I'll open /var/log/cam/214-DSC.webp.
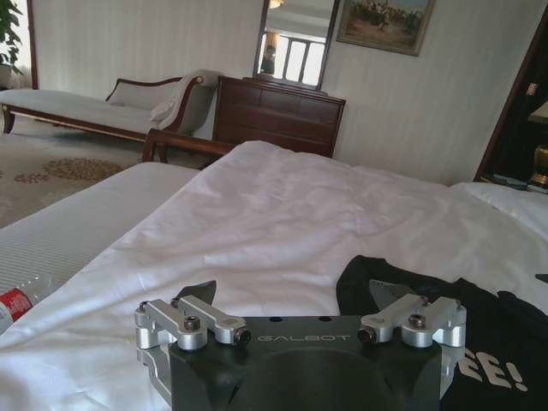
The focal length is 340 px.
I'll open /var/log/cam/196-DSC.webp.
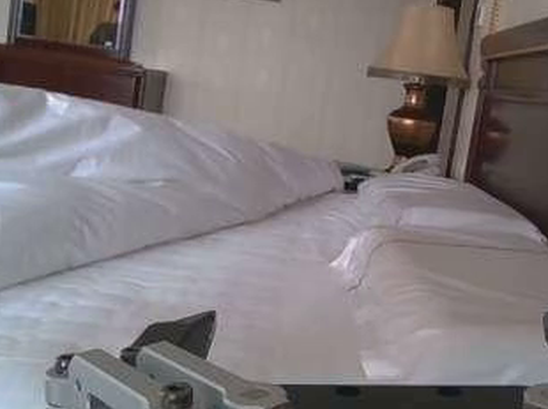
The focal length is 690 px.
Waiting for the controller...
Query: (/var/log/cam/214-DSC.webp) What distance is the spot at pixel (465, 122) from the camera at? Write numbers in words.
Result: three hundred thirty-seven centimetres
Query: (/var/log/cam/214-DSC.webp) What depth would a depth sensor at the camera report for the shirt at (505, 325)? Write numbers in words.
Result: fifty-seven centimetres
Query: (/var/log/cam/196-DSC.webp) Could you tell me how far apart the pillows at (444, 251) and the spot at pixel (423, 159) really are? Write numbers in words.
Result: one hundred fifty-four centimetres
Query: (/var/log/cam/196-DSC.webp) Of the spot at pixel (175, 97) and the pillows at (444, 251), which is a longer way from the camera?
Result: the spot at pixel (175, 97)
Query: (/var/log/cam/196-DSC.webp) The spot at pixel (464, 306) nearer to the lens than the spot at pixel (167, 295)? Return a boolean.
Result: true
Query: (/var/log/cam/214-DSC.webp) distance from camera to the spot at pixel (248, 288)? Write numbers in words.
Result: fifty-two centimetres
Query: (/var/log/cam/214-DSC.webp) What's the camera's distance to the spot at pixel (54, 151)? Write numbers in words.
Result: two hundred ninety-one centimetres
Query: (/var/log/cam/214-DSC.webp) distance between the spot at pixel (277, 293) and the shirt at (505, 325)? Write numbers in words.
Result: forty centimetres
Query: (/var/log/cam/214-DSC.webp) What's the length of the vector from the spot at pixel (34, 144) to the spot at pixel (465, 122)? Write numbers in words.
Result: four hundred eight centimetres
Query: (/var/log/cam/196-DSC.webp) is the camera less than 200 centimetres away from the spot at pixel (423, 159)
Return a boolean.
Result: false
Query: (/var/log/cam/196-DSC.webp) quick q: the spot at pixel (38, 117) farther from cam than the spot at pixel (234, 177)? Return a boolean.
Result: false
